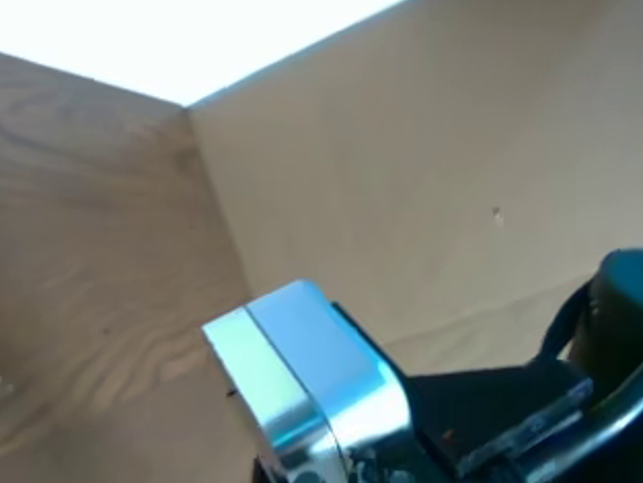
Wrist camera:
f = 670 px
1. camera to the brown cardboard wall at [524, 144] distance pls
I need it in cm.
83.6 cm
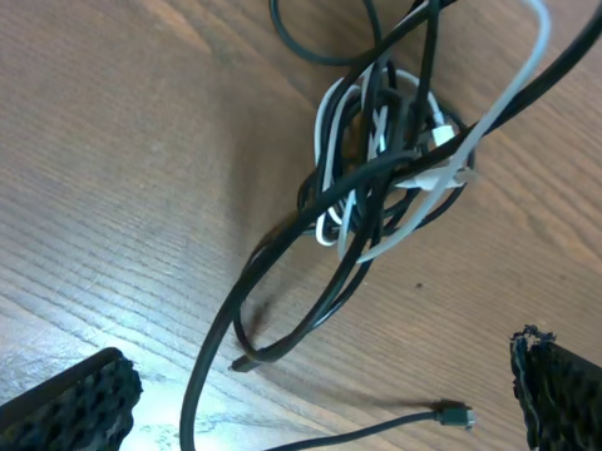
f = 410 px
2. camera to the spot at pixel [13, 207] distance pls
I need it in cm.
22.8 cm
